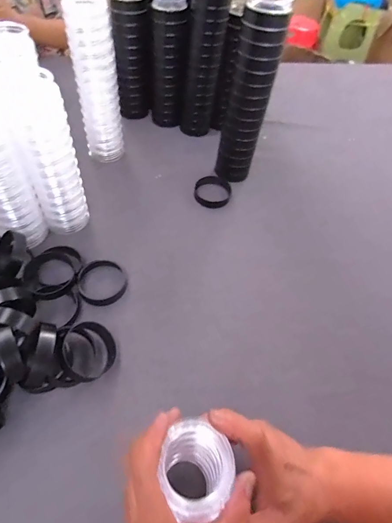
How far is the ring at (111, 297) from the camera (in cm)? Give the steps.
Opposite edges: (77, 283), (128, 283)
Physical span ≈ 7.4 cm
Span in pixels = 128 − 77 = 51 px
Focal length ≈ 340 px
Depth = focal length × physical span / span in pixels = 340 × 7.4 / 51 = 49.3 cm
